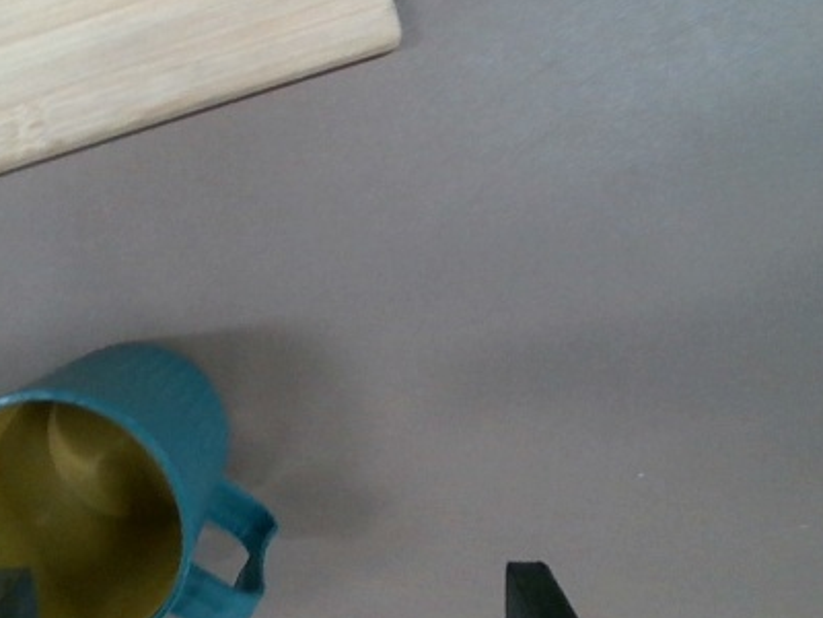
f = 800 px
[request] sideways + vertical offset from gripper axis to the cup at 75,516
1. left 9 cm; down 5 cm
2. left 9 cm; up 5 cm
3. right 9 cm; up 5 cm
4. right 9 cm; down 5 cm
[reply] 1. left 9 cm; down 5 cm
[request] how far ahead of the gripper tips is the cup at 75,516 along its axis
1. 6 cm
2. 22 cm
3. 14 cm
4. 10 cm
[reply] 3. 14 cm
